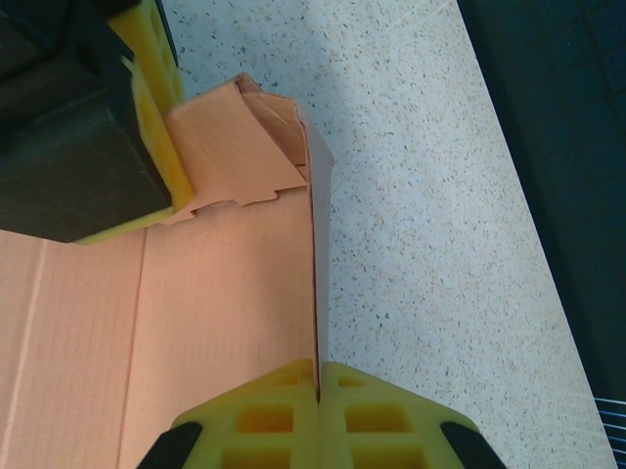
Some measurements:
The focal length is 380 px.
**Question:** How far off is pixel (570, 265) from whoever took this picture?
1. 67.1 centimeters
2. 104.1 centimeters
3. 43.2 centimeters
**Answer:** 3

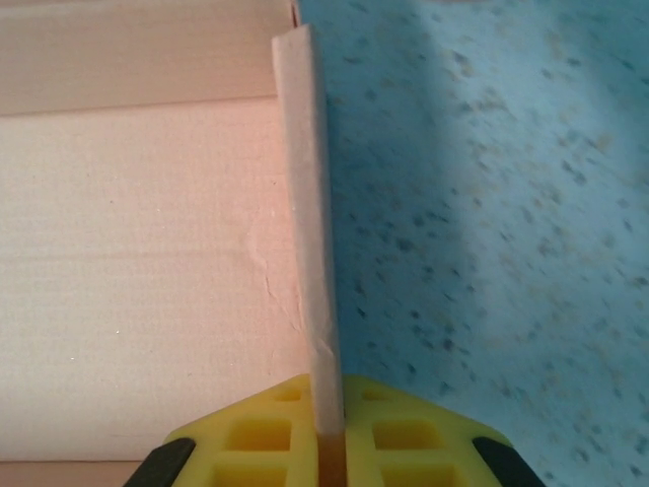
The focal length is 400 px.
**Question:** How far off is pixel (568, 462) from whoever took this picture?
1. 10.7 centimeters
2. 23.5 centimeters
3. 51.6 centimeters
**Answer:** 1

